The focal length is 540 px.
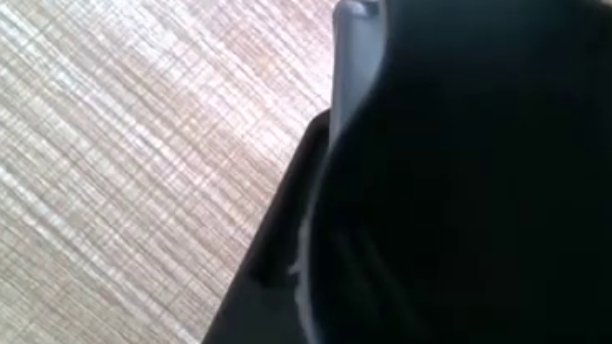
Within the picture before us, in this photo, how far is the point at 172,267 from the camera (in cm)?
17.0

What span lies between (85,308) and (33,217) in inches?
1.18

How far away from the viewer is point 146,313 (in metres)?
0.17

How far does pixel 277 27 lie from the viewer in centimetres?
16.7

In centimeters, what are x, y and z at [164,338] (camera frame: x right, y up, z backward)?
(-4.1, -4.9, -17.0)

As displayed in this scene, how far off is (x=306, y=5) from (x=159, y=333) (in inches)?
4.28

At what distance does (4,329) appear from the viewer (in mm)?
167

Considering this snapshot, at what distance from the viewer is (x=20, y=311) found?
0.17m

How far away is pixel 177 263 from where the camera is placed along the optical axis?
17.0 centimetres

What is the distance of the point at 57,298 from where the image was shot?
6.60 inches

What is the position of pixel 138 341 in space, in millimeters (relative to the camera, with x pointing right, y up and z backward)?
(-49, -50, -170)

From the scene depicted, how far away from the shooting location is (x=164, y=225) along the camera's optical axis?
169 mm

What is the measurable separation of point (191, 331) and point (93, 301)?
0.095 ft

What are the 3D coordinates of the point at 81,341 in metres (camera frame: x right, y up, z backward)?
(-0.064, -0.049, -0.169)

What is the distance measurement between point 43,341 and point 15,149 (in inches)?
2.18

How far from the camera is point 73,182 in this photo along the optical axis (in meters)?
0.17
